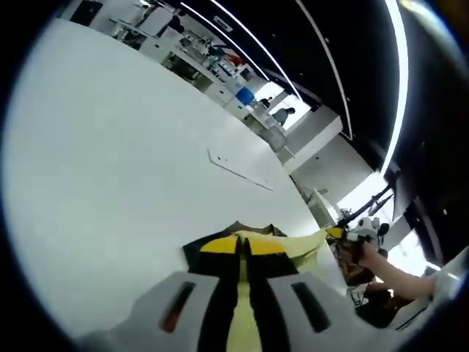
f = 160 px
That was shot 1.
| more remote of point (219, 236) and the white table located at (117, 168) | point (219, 236) |
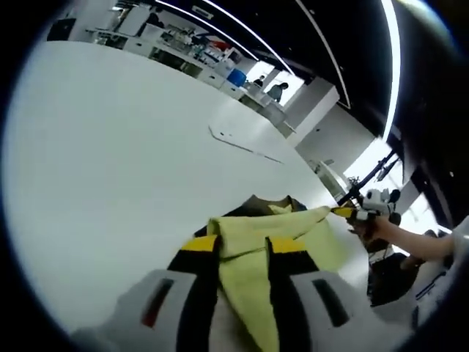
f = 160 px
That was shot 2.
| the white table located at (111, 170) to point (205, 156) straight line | 0.160 meters |
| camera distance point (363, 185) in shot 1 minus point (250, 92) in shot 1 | 1.286 meters |
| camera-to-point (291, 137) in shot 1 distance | 4.514 meters |
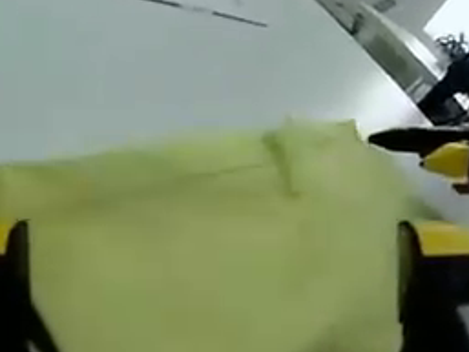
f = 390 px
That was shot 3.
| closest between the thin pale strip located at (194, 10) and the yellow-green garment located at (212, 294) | the yellow-green garment |
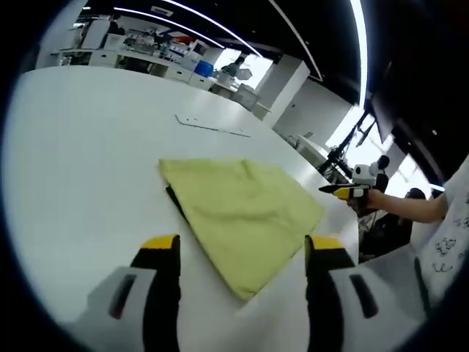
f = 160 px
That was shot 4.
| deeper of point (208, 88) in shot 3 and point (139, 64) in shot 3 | point (208, 88) in shot 3 |
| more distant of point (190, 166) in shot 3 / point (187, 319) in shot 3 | point (190, 166) in shot 3 |
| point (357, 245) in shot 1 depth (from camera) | 0.316 meters |
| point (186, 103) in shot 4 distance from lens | 0.506 meters |
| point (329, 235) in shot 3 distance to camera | 0.247 meters |
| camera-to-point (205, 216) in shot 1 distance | 0.231 meters |
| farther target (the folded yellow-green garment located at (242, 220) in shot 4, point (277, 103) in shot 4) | point (277, 103) in shot 4 |
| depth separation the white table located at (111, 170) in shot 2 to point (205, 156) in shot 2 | 0.139 meters |
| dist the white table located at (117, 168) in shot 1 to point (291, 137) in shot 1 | 4.804 meters |
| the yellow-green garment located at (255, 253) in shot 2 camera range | 0.157 meters |
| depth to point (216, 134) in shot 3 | 0.244 meters |
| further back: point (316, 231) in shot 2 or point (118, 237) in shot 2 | point (316, 231) in shot 2 |
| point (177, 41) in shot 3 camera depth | 0.296 meters |
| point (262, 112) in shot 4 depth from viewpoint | 3.715 meters |
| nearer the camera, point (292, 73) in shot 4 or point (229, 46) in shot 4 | point (292, 73) in shot 4 |
